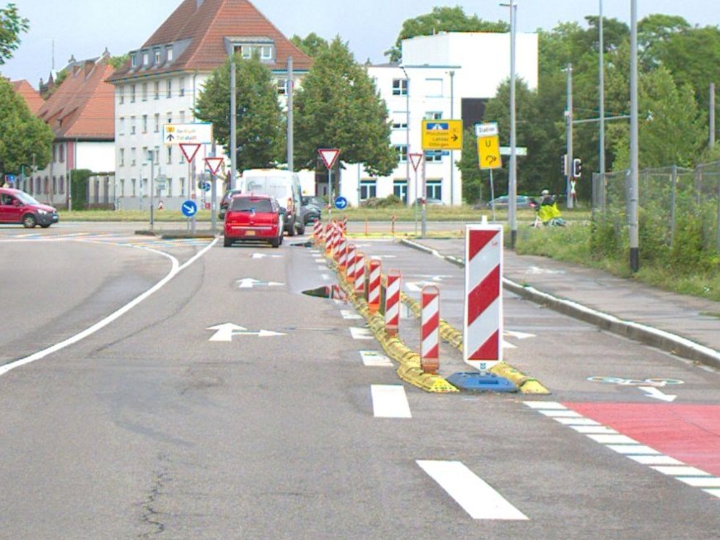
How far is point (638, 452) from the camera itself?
16.4 m

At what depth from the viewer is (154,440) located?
54.1 feet

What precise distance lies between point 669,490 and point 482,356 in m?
11.2

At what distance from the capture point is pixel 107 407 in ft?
61.2

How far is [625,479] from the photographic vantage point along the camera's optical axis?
1484 cm

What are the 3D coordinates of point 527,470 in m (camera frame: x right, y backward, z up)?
(0.90, -15.29, -1.06)

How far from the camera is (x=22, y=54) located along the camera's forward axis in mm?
51832

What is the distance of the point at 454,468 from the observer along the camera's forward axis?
1530 cm

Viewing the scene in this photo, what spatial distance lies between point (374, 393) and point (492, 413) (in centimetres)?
170

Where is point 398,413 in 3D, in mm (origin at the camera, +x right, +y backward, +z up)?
(250, -18887, -942)

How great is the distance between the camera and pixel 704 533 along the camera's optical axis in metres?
12.4

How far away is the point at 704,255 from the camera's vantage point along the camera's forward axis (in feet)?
163

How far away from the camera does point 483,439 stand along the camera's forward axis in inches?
673

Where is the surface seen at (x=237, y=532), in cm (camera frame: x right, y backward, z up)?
(-53, -1215, -112)

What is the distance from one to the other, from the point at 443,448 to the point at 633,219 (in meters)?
44.1
